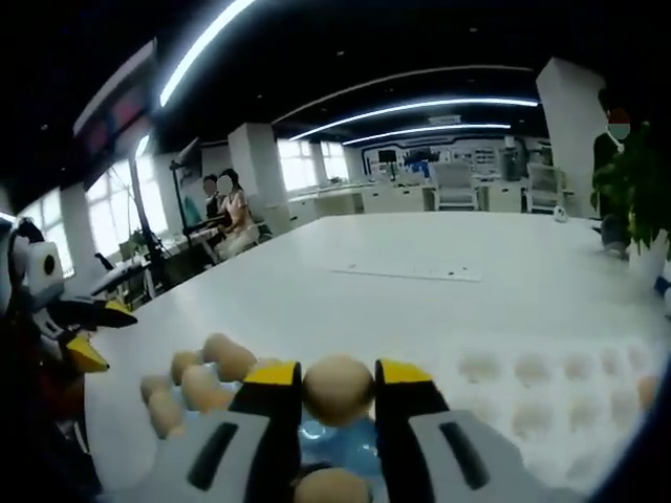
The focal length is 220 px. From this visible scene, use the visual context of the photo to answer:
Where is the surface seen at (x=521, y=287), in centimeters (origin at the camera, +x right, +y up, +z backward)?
(28.9, -4.5, -25.6)

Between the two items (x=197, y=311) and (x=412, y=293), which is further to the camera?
(x=197, y=311)

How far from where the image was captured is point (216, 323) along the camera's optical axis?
327mm

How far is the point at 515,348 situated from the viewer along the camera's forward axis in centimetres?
15.3

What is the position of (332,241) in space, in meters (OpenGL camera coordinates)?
(-0.018, 0.054, -0.681)

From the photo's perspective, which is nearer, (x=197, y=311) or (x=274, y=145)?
(x=197, y=311)

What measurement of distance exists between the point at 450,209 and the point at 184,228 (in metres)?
2.611

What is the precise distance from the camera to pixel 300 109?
3546 millimetres

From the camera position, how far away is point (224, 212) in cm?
206.4

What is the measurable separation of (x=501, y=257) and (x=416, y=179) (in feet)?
7.582

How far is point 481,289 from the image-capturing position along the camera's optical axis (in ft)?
0.933

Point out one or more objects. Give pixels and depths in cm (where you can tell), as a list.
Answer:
- brown egg (338, 390): 8.7 cm
- white tray (546, 403)
- blue egg tray (327, 449)

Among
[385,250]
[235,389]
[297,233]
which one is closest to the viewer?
[235,389]

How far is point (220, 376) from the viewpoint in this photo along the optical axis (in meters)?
0.171

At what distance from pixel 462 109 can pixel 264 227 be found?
570.4 centimetres

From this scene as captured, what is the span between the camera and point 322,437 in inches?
4.55

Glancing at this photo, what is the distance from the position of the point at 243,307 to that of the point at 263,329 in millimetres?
98

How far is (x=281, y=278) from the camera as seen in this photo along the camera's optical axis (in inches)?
18.59
